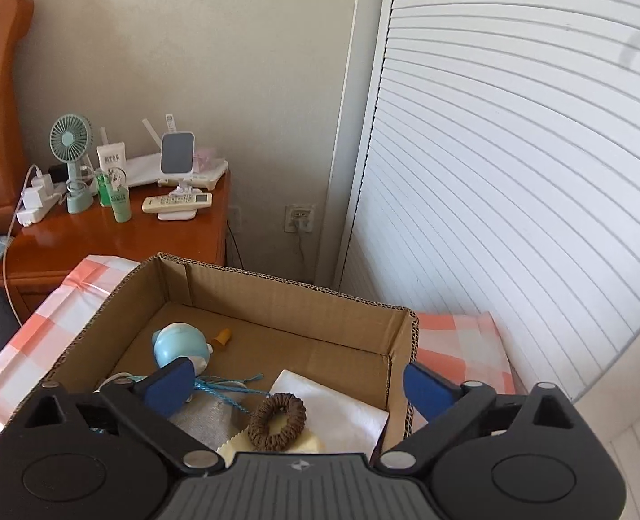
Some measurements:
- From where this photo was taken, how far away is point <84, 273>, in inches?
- roughly 14.1 in
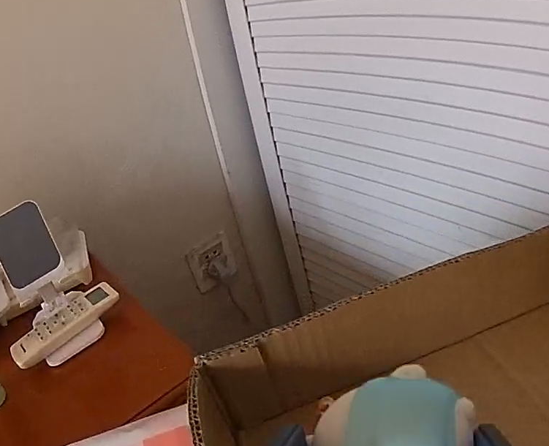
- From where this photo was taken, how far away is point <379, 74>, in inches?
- roughly 24.5 in
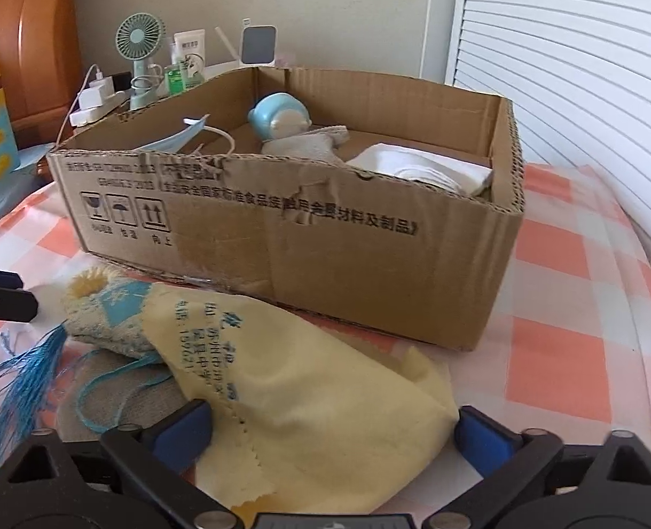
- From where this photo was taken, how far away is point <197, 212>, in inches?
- roughly 6.9 in
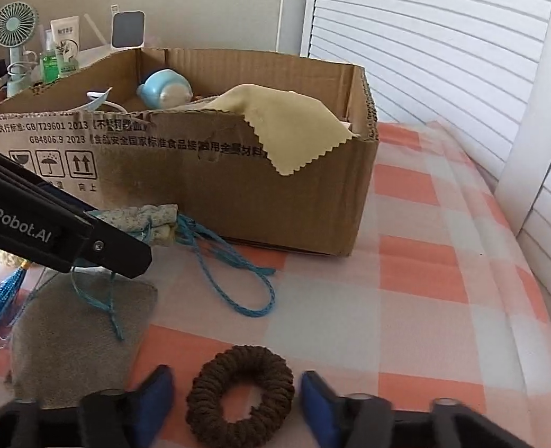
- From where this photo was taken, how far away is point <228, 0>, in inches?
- roughly 34.3 in
